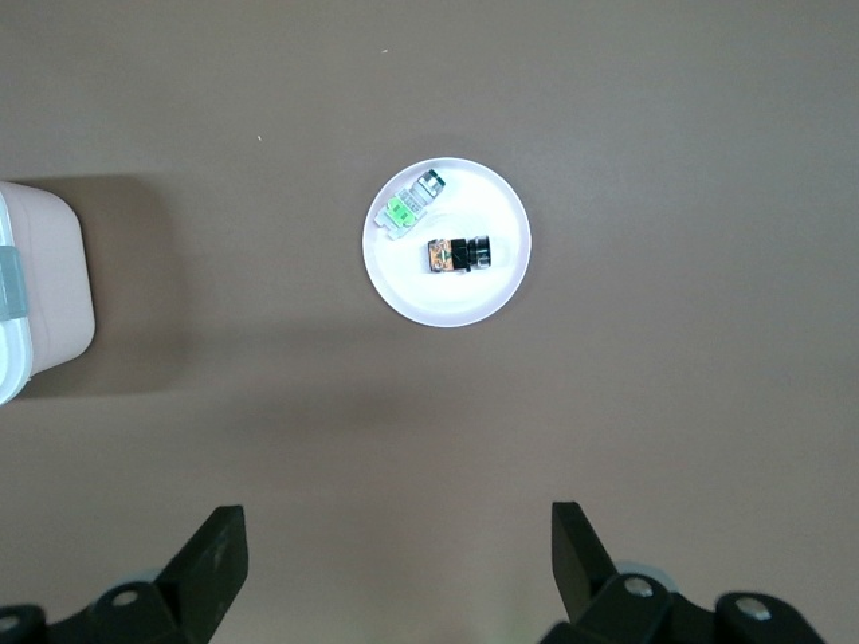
The estimated width of the plate at 478,204 is 18.6 centimeters.
Along the camera's viewing axis, the plate at 478,204 is 57.5 centimeters out.
